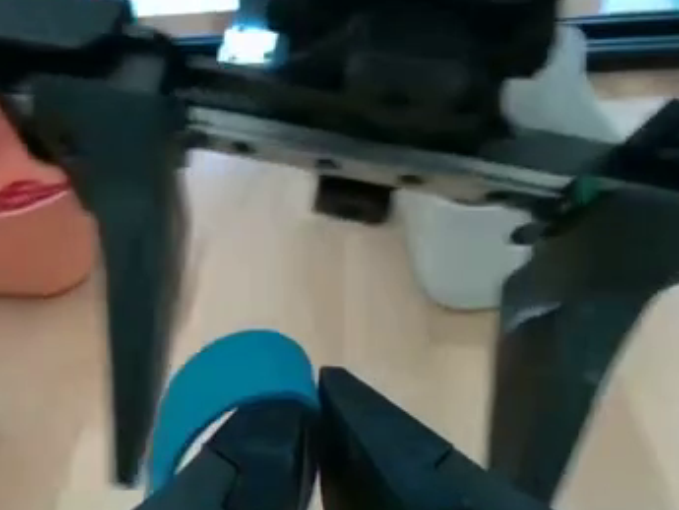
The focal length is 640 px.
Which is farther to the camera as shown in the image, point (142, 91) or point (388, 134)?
point (388, 134)

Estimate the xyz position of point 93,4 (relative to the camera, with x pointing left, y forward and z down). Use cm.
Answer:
(5.0, 12.5, -5.1)

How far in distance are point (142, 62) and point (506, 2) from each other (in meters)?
0.076

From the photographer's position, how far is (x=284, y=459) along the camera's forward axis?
69 millimetres

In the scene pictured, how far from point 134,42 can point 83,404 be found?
254 millimetres

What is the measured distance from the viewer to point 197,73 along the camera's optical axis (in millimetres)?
139

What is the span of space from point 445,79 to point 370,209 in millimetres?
43

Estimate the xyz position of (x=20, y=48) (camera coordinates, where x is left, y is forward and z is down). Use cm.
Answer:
(6.2, 11.9, -4.1)

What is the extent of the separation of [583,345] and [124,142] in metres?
0.099

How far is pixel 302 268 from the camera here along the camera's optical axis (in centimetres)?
40.6

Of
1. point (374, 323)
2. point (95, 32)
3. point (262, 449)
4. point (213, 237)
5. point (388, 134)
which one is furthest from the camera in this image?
point (213, 237)

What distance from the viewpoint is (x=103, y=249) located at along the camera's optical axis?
0.122m

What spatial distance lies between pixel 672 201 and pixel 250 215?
13.32 inches

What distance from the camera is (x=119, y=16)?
0.412 ft

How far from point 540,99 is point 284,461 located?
47.0 centimetres

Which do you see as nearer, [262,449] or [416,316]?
[262,449]

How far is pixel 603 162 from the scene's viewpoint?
6.07 inches

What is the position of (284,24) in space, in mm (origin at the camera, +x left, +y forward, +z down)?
(13, 142, -51)

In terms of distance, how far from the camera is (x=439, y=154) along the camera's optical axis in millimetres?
151

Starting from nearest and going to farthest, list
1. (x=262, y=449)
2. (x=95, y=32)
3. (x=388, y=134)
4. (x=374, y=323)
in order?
(x=262, y=449) → (x=95, y=32) → (x=388, y=134) → (x=374, y=323)

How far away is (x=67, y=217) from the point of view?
35.4 cm

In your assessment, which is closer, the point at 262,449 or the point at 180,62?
the point at 262,449

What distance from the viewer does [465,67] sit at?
140 mm
